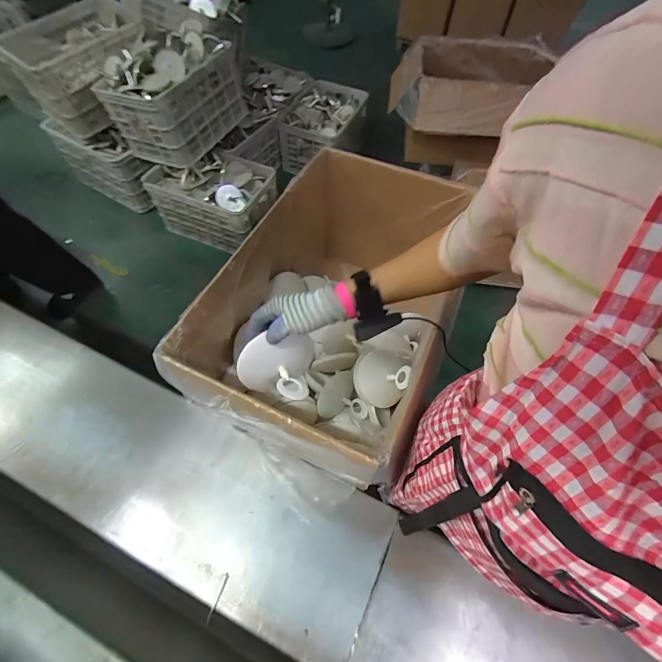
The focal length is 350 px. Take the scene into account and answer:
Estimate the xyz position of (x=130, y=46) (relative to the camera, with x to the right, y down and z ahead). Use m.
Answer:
(-0.690, -0.981, 1.255)

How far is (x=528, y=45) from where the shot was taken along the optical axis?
1.474m

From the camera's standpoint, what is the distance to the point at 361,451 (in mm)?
484

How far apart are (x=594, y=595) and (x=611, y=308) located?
0.215 m

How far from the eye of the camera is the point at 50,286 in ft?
4.550

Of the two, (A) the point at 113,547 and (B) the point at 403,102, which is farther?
(B) the point at 403,102

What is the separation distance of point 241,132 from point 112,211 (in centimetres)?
71.9

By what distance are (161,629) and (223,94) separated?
1744mm

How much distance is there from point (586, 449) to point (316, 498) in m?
0.435

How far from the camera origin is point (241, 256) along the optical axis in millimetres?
682

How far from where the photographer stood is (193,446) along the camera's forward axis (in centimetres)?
64.7

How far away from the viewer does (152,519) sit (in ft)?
1.921

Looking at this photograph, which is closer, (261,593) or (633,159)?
(633,159)

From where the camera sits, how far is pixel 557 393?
0.683 feet

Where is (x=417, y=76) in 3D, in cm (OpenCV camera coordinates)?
(33.8, -99.0, 137.5)

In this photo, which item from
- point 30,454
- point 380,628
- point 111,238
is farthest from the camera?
point 111,238

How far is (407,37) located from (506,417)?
283.0 cm

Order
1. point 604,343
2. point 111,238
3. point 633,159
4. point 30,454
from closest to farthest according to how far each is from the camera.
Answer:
point 633,159, point 604,343, point 30,454, point 111,238

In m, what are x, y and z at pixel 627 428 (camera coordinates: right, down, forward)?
(0.163, 0.053, 0.185)

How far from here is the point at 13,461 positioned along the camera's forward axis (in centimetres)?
62.0

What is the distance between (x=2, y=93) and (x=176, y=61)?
1373 millimetres

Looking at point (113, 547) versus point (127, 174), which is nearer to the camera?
point (113, 547)

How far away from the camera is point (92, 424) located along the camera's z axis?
66.1 cm
